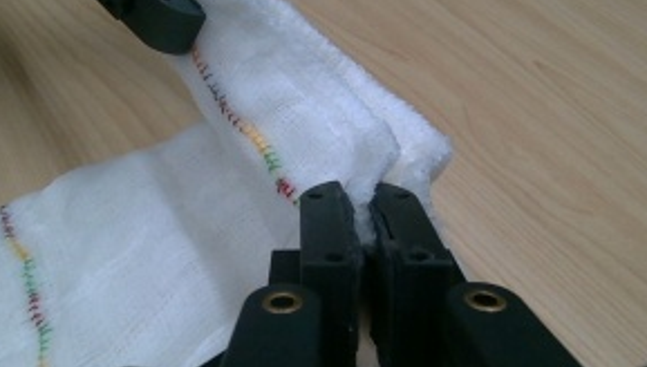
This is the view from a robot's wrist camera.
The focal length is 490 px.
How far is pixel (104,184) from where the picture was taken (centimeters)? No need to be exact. Roughly 20 cm from the viewpoint.
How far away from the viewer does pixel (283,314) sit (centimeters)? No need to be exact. I'd estimate 6 cm.
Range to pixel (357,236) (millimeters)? Pixel (357,236) sits about 90 mm away.
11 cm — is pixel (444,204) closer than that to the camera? no
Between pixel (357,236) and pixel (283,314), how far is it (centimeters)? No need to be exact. It's about 3 cm.
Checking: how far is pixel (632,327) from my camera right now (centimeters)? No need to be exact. 18 cm.
